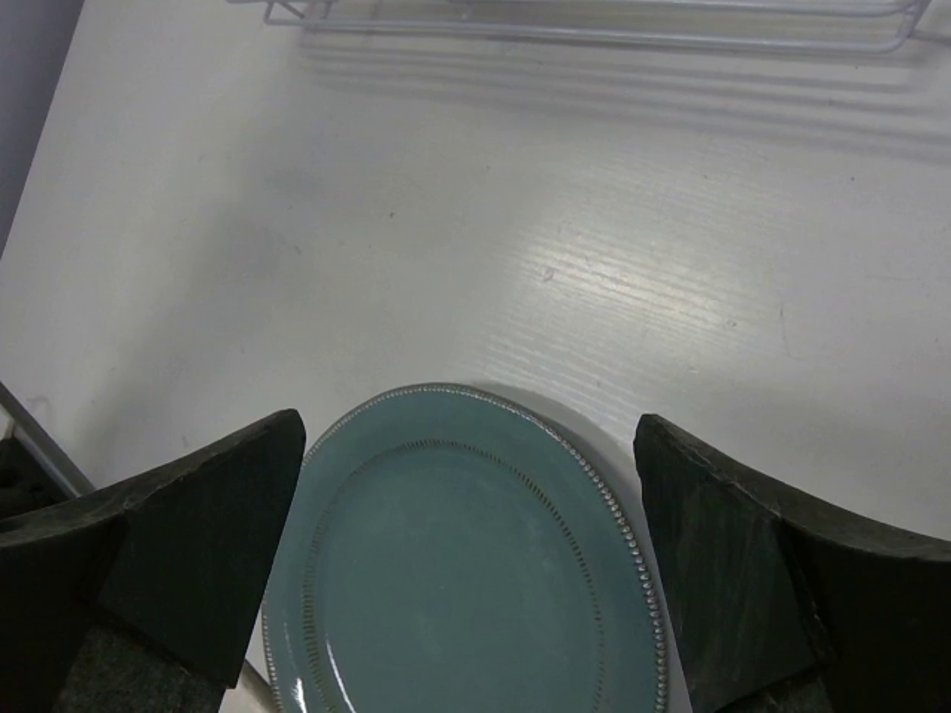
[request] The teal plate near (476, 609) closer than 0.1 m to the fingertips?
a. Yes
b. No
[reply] b. No
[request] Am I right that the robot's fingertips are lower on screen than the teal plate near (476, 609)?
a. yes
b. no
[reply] b. no
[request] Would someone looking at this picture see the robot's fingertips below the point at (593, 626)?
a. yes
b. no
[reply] b. no
